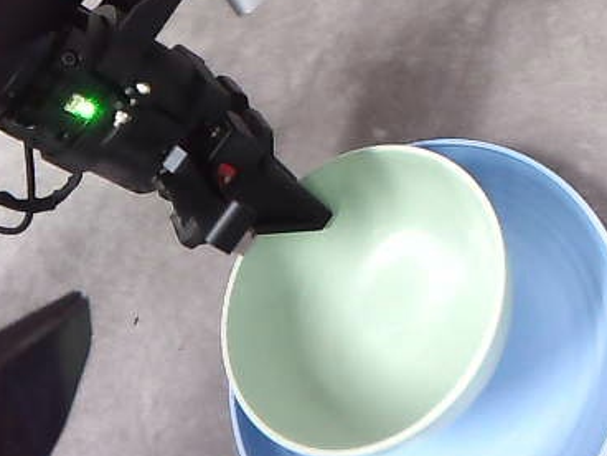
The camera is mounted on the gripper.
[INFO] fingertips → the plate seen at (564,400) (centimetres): 22.6
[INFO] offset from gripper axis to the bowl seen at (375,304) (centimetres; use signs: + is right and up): 0.5, -13.3
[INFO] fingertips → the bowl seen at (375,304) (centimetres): 23.9
